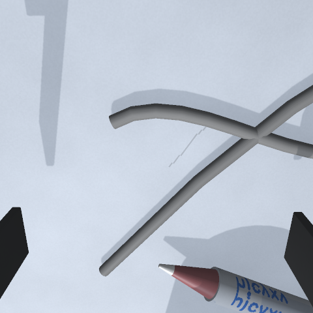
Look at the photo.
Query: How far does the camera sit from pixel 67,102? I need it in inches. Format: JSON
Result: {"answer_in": 4.6}
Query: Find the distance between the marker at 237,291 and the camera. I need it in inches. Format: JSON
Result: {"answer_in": 5.5}
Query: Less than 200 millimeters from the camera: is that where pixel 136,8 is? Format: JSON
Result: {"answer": true}
